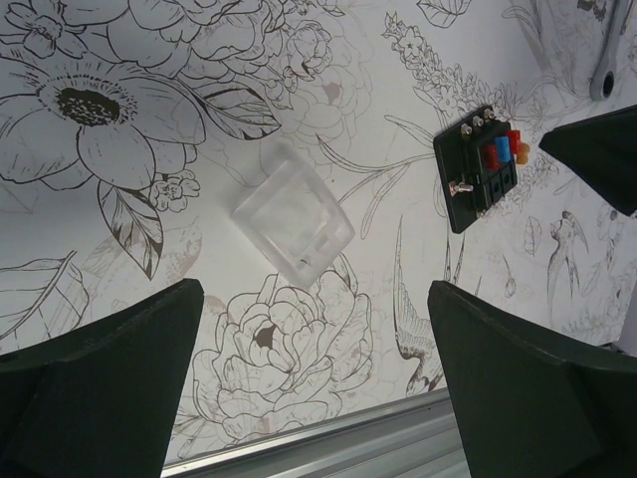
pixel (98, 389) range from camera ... 0.080 m.
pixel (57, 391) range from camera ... 0.068 m.
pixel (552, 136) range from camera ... 0.276 m.
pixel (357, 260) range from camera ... 0.271 m.
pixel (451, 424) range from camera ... 0.387 m.
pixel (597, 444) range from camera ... 0.062 m.
